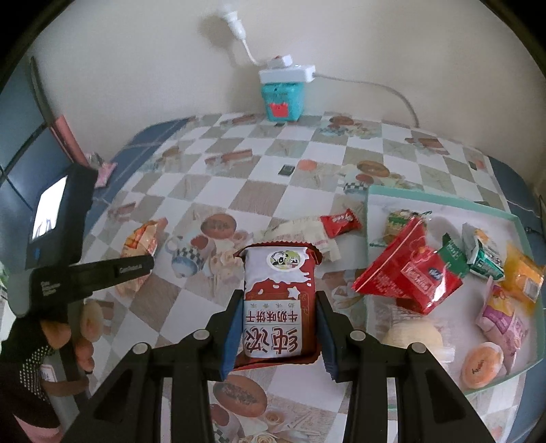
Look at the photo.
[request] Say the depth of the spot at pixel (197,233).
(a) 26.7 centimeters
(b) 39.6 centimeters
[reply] a
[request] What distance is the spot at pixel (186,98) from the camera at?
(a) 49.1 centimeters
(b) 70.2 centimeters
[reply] a
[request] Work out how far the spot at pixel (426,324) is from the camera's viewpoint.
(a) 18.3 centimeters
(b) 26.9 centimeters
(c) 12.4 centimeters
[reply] c
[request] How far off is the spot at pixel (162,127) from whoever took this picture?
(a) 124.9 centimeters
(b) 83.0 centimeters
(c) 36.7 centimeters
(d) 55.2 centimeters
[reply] d
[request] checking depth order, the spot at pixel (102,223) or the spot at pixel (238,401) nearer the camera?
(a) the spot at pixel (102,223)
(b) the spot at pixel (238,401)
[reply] b
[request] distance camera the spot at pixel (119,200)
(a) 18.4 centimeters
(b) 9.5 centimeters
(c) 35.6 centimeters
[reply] c
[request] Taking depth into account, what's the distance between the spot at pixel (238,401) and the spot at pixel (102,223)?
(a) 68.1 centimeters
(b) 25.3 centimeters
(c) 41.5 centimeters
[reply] c
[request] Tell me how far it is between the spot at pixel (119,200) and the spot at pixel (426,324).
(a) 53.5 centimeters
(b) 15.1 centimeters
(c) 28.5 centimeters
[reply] a
